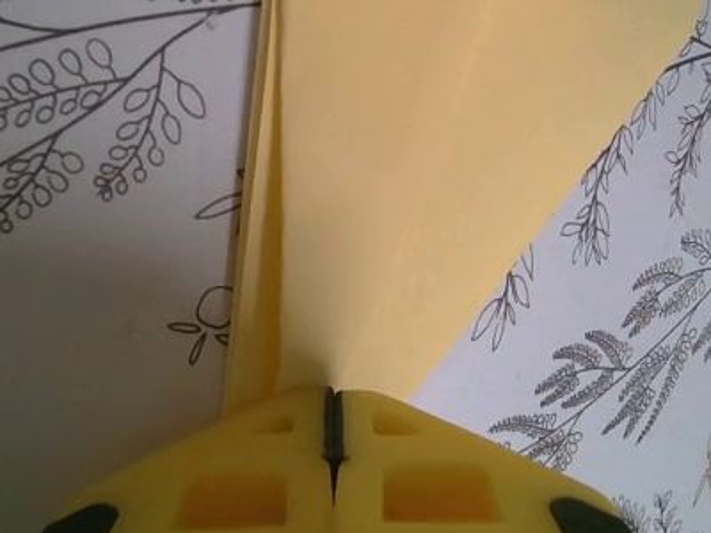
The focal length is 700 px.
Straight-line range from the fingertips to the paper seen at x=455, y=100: 5.0 centimeters.
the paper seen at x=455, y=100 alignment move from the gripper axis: Right 1.9 centimeters / up 3.6 centimeters.
